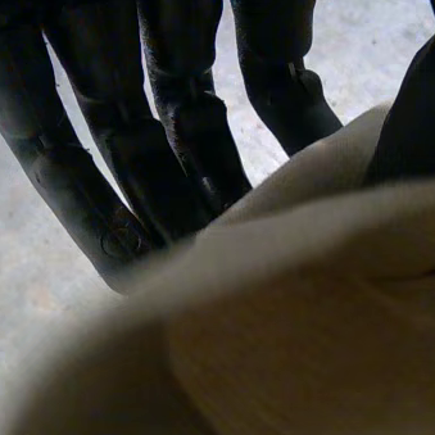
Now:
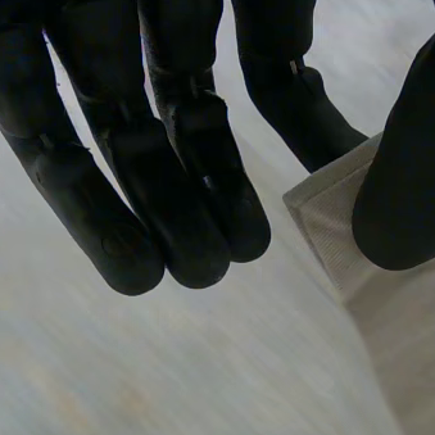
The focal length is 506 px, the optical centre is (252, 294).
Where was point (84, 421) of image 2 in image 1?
out of view
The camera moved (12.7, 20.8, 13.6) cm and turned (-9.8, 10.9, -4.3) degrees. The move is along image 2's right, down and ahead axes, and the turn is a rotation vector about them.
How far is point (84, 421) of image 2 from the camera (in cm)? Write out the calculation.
Same point in image 1: out of view, so can't triangulate
Depth by eye ≈ 52.5 cm
